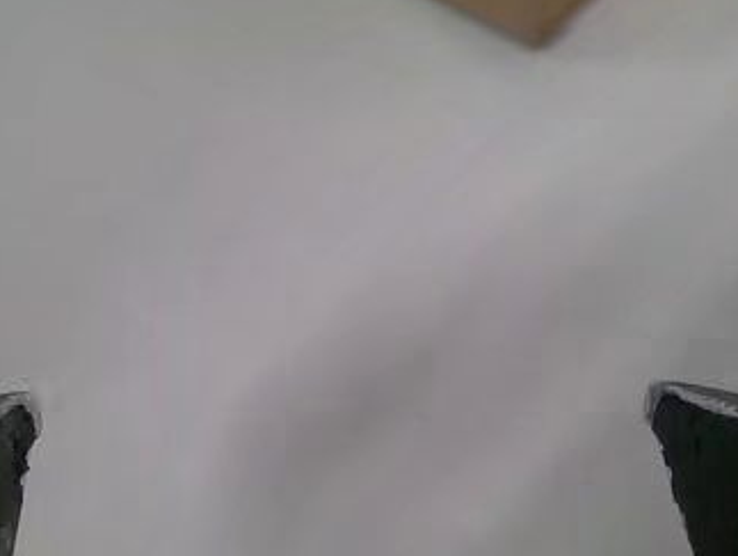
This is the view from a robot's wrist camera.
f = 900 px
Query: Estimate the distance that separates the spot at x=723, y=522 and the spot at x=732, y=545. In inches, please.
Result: Measured in 3D, the distance from the spot at x=723, y=522 to the spot at x=732, y=545 is 0.1 inches.
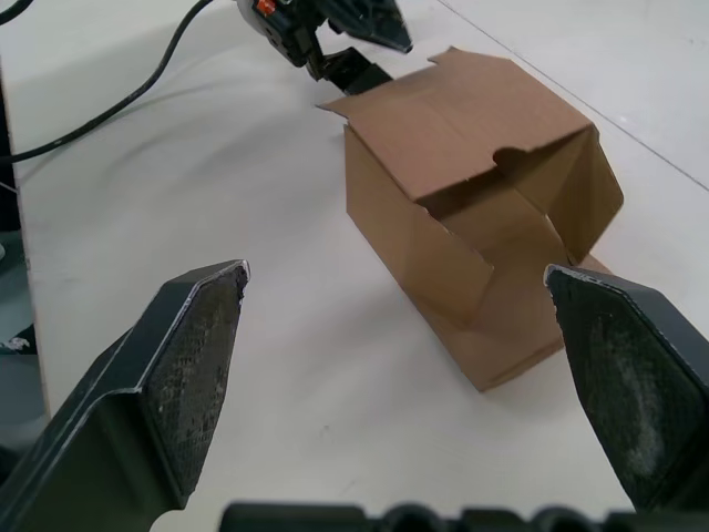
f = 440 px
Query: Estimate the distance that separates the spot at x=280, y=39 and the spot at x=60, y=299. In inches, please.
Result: Measured in 3D, the distance from the spot at x=280, y=39 to the spot at x=60, y=299 is 7.8 inches.
